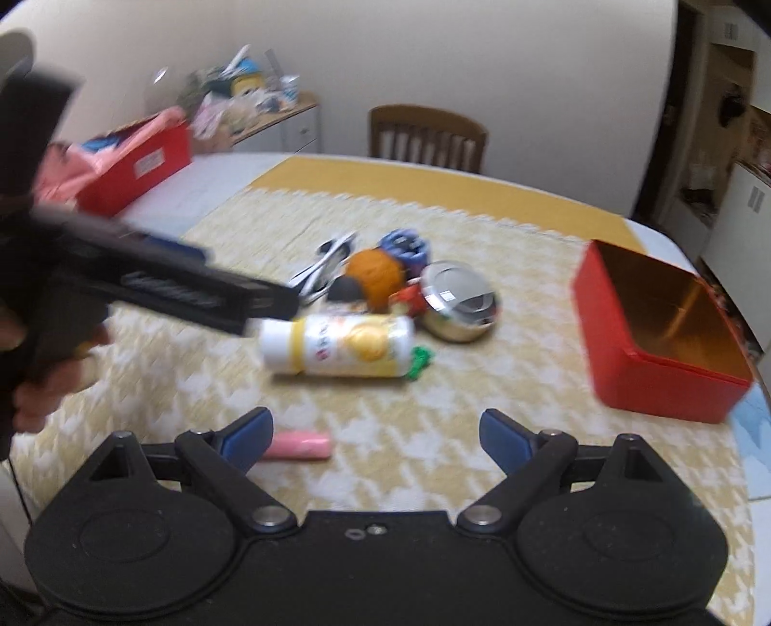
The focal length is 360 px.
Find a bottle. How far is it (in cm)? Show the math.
Location: (337, 346)
Opposite edges: (257, 342), (414, 345)
Size in the image = sqrt((414 - 257)^2 + (345 - 342)^2) = 157 px
Actual size: about 11.0 cm
Distance = focal length * actual size / size in the image = 360 * 11.0 / 157 = 25.2 cm
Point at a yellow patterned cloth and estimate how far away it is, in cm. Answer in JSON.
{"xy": [433, 457], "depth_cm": 22.5}
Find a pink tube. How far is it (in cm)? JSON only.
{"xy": [299, 445], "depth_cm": 21.3}
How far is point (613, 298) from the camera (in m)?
0.26
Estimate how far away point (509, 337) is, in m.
0.31
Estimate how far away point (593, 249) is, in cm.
31.4
